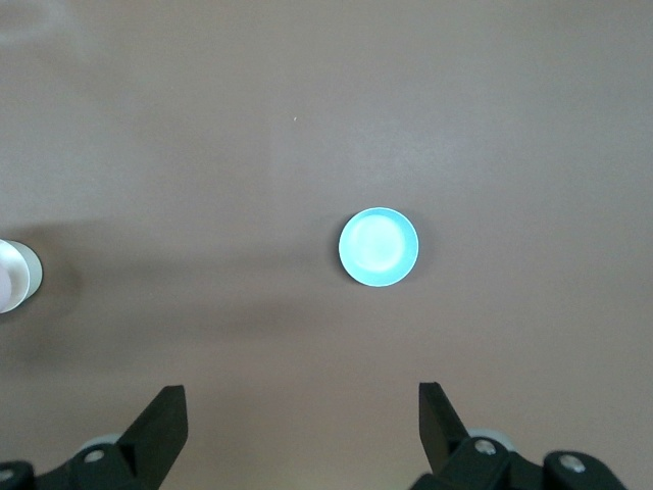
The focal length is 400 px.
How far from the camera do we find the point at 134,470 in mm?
112

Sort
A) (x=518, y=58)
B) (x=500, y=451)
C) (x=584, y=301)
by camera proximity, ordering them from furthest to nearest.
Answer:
(x=584, y=301) > (x=518, y=58) > (x=500, y=451)

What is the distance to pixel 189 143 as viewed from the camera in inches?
24.66

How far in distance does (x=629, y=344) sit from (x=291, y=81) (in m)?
0.702

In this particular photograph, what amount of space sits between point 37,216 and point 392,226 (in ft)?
1.913

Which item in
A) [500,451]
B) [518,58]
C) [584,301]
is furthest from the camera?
[584,301]

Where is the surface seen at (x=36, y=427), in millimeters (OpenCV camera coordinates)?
(-518, 319, 692)

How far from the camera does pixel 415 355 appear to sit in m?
0.663

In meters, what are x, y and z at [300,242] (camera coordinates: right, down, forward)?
(-0.046, -0.007, 0.643)

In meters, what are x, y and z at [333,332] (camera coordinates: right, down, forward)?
(0.007, 0.143, 0.661)

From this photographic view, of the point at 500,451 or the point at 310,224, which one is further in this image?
the point at 310,224

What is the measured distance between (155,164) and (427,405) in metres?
0.614

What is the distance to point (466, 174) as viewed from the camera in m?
0.624

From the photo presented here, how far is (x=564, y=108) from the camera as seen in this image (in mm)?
609

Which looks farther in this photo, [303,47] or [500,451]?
[303,47]

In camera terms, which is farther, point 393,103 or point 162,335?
point 162,335

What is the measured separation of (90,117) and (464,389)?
0.760m

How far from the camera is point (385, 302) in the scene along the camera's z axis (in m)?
0.653

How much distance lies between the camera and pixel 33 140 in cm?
63.0

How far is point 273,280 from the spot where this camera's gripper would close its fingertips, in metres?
0.495

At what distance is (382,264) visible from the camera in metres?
0.640

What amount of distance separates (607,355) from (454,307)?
274 mm

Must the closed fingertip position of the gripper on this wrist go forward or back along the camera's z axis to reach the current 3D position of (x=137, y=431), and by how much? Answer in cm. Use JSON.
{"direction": "back", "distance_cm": 4.8}

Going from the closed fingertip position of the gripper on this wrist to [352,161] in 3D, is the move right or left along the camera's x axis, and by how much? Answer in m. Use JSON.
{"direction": "right", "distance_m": 0.048}

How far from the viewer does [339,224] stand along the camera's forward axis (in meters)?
0.638

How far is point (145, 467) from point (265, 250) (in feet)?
1.755

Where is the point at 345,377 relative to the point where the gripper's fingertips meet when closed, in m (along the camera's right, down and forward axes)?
(0.038, 0.162, 0.507)
